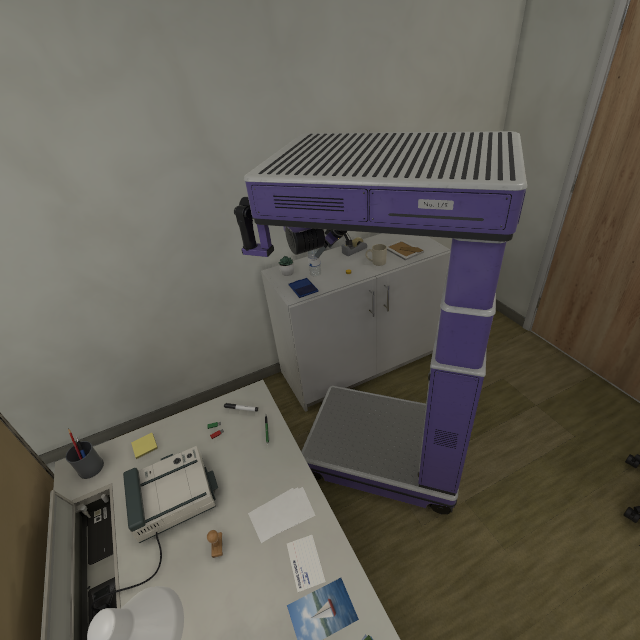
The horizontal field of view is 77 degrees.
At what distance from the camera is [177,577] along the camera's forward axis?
1.095m

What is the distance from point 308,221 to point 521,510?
1.689 meters

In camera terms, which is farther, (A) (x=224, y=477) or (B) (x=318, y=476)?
(B) (x=318, y=476)

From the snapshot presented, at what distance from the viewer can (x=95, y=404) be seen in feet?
7.449

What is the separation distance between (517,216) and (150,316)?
1813 mm

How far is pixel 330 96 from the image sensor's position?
1.949 meters

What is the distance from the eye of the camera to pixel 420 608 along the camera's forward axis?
1620 mm

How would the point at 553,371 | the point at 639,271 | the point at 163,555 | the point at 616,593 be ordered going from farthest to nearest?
the point at 553,371
the point at 639,271
the point at 616,593
the point at 163,555

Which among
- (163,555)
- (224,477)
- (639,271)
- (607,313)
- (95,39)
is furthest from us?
(607,313)

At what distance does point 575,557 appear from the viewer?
1716mm

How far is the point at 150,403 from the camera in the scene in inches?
95.79

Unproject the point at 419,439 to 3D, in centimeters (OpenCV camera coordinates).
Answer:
(49.8, 59.9, 202.1)

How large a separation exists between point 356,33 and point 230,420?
179.8 cm

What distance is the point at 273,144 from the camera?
6.397ft

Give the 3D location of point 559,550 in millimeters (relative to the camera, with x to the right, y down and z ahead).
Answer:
(1034, 996, 1742)

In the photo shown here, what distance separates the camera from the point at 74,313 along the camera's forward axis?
6.415 feet

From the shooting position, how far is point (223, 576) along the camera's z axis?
1.087 metres

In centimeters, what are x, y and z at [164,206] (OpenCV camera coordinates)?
(-72.5, -52.9, 188.0)

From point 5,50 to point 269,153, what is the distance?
1.022 meters

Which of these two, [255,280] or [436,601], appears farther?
[255,280]

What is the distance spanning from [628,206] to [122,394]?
2871 mm

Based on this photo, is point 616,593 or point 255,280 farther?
point 255,280

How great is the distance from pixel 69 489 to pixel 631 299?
2711 mm
